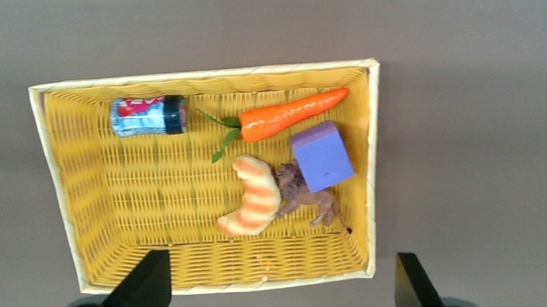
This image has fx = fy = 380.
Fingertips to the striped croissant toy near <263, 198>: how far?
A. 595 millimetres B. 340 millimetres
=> B
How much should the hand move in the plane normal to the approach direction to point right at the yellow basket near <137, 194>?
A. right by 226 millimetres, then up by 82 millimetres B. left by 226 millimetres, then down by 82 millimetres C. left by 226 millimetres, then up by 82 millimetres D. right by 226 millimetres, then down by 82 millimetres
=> B
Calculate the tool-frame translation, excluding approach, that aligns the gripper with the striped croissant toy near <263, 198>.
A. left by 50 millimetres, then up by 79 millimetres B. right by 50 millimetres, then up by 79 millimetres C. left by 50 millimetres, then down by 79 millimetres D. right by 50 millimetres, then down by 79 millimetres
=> C
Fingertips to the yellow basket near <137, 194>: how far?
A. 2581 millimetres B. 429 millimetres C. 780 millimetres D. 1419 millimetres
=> B
